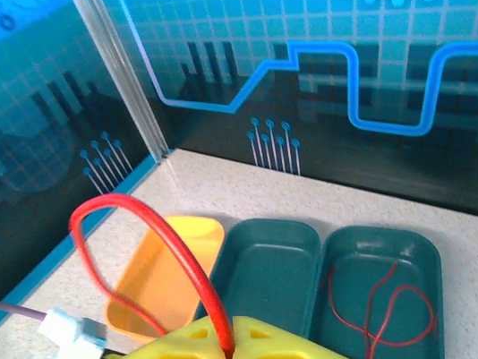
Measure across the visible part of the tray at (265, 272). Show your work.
Actual size ≈ 17.3 cm
Opposite edges: (217, 261), (318, 282)
Size in pixels = sqrt((318 - 217)^2 + (282 - 261)^2) = 103 px
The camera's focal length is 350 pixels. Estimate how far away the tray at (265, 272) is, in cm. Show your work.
Depth = focal length * actual size / size in pixels = 350 * 17.3 / 103 = 58.8 cm
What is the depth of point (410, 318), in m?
0.506
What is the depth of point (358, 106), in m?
0.592
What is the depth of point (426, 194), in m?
0.636
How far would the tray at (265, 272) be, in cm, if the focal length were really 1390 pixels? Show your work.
Depth = focal length * actual size / size in pixels = 1390 * 17.3 / 103 = 233.5 cm
